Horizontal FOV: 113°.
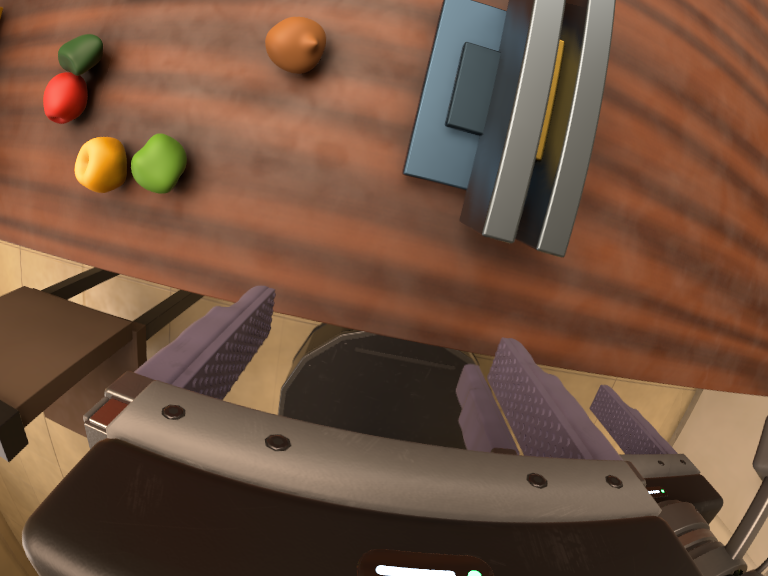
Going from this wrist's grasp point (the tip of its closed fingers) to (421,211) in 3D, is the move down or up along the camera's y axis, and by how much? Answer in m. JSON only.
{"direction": "up", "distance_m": 0.081}

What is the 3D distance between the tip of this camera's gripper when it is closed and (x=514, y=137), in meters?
0.125

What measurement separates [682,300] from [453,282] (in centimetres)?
24.4

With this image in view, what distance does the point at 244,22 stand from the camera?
240mm

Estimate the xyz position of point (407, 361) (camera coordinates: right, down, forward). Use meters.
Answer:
(0.057, 0.178, 0.930)

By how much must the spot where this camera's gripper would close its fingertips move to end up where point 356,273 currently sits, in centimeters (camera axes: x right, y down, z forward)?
(-2.2, -3.5, 11.5)

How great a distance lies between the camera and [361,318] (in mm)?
310

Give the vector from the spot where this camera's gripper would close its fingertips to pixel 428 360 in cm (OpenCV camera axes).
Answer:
(10.7, 15.3, 74.5)

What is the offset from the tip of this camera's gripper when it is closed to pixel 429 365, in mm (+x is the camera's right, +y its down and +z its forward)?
(110, 166, 748)

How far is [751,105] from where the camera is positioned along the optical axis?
24.7 cm

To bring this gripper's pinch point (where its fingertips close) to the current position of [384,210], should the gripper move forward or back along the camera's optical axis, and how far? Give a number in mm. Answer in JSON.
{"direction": "forward", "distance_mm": 101}

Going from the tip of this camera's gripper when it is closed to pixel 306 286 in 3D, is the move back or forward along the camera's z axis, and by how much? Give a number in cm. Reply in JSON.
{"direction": "forward", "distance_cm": 11.8}

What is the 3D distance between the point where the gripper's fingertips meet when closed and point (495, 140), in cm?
13.0

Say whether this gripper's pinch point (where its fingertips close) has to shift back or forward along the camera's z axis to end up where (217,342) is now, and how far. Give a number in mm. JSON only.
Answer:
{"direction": "back", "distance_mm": 69}

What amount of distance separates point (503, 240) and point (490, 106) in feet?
0.324

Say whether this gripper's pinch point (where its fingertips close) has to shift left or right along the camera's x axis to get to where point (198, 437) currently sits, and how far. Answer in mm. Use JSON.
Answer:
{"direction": "left", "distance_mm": 33}

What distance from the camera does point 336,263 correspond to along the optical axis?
297 millimetres

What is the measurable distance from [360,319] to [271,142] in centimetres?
15.5

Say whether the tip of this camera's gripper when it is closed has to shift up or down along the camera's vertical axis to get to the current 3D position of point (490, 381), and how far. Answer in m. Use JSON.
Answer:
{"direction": "down", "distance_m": 0.023}

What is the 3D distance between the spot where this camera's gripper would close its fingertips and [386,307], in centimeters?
12.3
